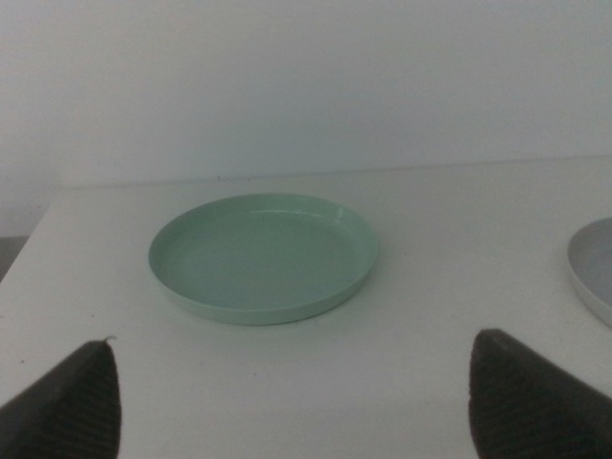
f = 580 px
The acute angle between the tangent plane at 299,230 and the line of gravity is 88°.
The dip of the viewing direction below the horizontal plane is 29°.
